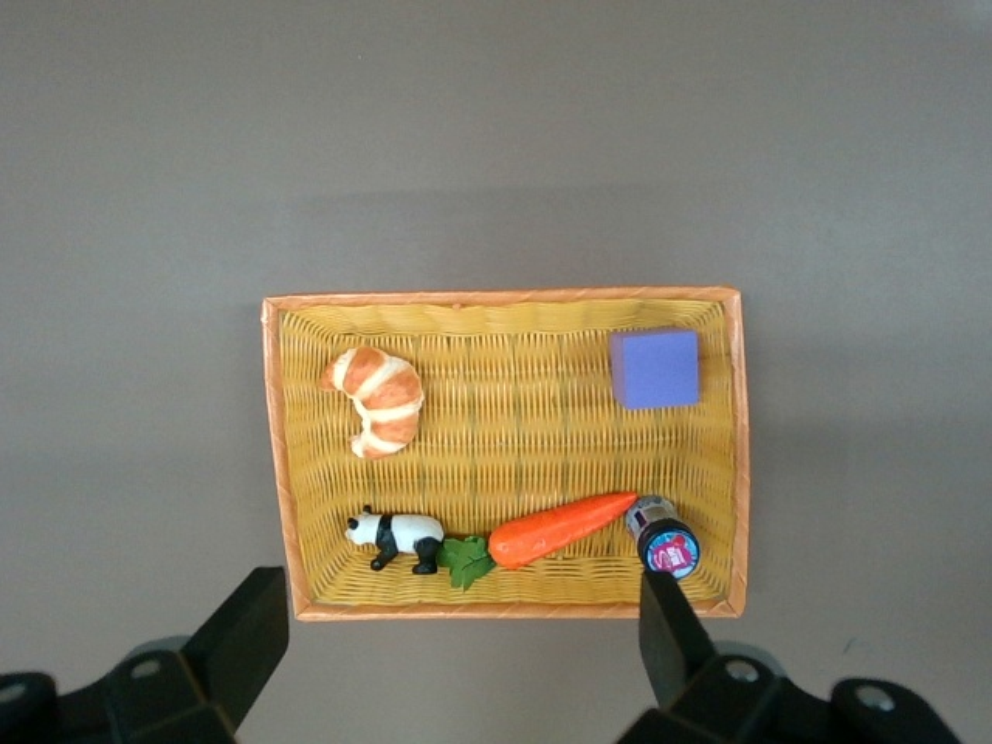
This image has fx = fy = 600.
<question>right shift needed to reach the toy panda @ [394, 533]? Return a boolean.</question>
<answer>false</answer>
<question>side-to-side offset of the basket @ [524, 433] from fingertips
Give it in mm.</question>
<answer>right 32</answer>
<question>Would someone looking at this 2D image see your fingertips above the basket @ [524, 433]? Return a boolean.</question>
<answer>false</answer>
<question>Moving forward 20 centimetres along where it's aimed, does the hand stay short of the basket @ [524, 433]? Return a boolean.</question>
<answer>true</answer>
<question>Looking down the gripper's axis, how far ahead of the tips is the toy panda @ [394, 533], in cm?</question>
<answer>37.4</answer>
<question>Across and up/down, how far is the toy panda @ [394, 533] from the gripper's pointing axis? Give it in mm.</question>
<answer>left 87, down 113</answer>
